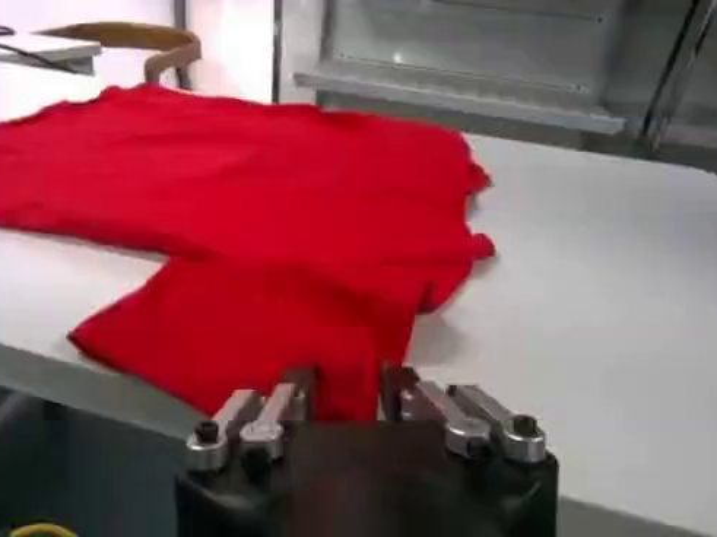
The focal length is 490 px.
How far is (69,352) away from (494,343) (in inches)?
8.48

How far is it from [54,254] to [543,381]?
0.292 meters

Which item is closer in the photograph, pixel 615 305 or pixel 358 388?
pixel 358 388

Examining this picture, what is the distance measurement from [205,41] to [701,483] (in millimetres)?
2237

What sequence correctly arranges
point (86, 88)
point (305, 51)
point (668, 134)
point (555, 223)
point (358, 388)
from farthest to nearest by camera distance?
point (305, 51) > point (668, 134) > point (86, 88) > point (555, 223) > point (358, 388)

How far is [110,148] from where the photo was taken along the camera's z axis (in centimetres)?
43.2

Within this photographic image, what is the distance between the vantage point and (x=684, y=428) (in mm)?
226

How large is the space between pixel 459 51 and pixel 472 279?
1481 mm

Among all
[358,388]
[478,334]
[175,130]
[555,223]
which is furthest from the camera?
[175,130]

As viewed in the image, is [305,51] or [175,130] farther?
[305,51]

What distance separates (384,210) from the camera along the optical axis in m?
0.383

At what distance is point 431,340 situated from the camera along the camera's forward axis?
0.260 meters

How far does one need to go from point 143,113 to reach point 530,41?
1.384 meters

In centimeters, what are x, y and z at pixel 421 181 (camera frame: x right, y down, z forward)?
(5.6, -7.9, 44.4)

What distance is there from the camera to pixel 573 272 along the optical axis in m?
0.342

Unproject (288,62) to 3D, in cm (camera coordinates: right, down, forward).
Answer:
(-19.7, -57.5, 134.8)

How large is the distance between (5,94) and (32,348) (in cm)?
47.1

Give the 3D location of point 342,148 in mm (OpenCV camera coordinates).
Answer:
(-17, -124, 501)

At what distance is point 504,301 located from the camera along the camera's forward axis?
0.987 ft

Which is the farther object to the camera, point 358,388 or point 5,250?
point 5,250

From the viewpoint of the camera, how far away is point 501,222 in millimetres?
399

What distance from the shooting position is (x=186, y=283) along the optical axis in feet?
0.886

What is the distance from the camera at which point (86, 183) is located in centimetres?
36.7
